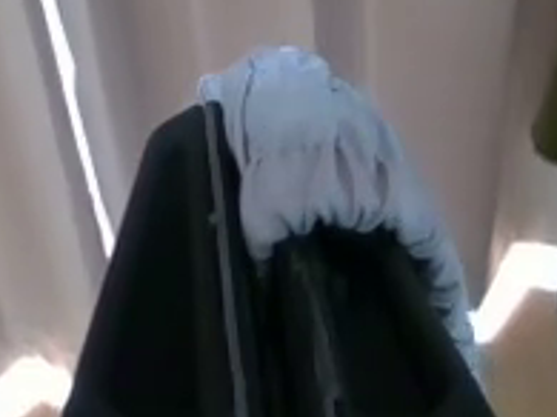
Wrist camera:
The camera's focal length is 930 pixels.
Q1. Length of the straight line joining pixel (x=518, y=118) and pixel (x=29, y=367)? Give it in mm. Spell it out.
A1. five hundred three millimetres

Q2. Pixel (x=172, y=101) from pixel (x=475, y=12), distance? Give it in mm. Spell it out.
A2. two hundred forty-one millimetres

Q3. Depth to pixel (x=475, y=12), please. Give it in mm. Spell it out.
A3. seven hundred twenty-five millimetres

Q4. Estimate depth: pixel (x=35, y=161). Give it in mm. Spell it out.
A4. six hundred eighty millimetres

